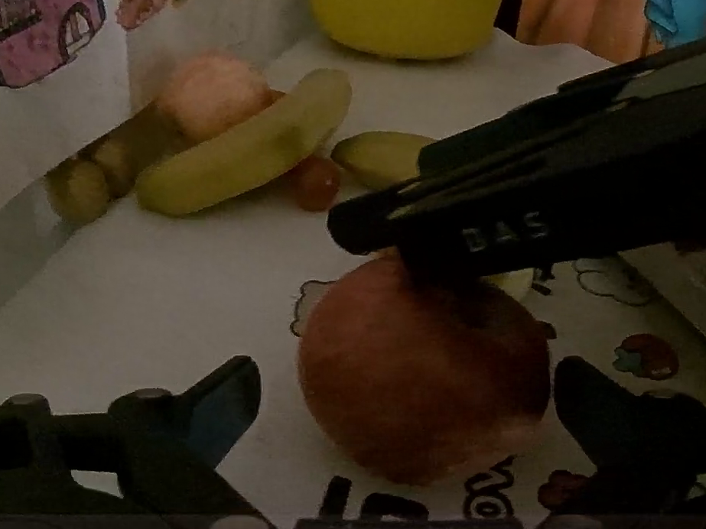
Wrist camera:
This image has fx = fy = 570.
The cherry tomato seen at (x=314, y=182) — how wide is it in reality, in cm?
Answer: 2.5 cm
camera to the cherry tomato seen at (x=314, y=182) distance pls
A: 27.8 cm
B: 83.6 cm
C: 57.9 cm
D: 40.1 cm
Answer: A
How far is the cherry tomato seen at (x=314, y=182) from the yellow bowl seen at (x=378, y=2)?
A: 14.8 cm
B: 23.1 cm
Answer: B
